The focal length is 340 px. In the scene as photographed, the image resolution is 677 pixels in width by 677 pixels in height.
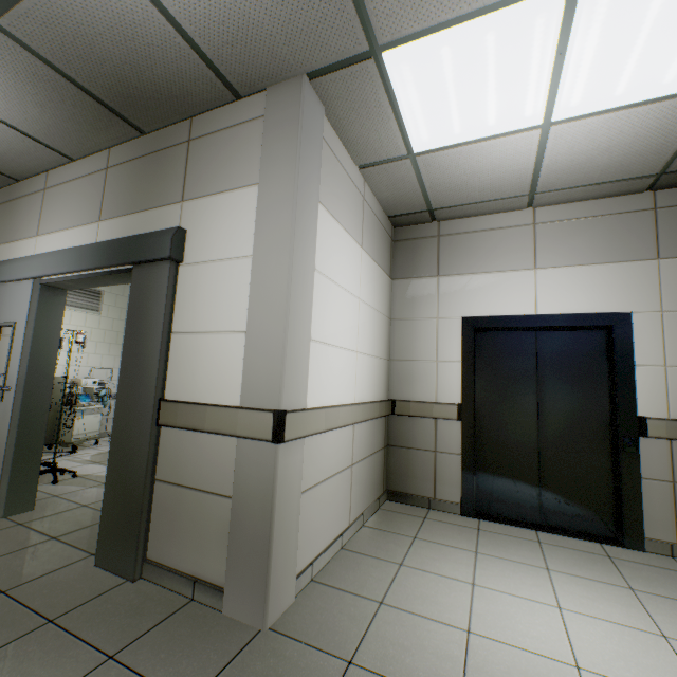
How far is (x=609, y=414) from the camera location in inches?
128

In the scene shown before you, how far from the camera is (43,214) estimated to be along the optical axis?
338 cm

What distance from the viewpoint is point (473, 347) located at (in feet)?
12.1

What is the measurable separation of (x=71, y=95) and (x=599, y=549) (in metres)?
5.54

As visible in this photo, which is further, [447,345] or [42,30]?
[447,345]

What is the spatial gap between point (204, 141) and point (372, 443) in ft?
10.1

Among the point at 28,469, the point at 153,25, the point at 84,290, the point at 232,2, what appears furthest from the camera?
the point at 84,290

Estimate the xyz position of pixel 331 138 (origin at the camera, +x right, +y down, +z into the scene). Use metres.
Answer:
(-0.05, -1.56, 2.63)

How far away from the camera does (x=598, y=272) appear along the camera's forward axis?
335 centimetres

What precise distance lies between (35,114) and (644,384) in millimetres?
5645

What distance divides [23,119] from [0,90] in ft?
0.95

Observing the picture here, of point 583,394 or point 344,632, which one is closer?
point 344,632

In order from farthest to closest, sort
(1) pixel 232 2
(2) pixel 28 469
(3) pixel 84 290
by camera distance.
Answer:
(3) pixel 84 290
(2) pixel 28 469
(1) pixel 232 2

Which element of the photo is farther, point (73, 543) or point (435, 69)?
point (73, 543)

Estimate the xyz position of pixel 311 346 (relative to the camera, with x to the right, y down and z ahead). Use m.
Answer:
(-0.19, 0.05, 2.32)

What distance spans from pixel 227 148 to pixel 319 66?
0.82 meters

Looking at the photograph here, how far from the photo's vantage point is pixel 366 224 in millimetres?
3359

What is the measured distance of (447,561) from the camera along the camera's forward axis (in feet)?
8.54

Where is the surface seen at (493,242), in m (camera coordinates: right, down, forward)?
(1.74, -1.07, 3.79)

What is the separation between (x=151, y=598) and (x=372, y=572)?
141cm

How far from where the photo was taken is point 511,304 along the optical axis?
3.63m

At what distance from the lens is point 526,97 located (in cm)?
229

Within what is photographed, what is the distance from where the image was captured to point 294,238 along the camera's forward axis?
81.6 inches
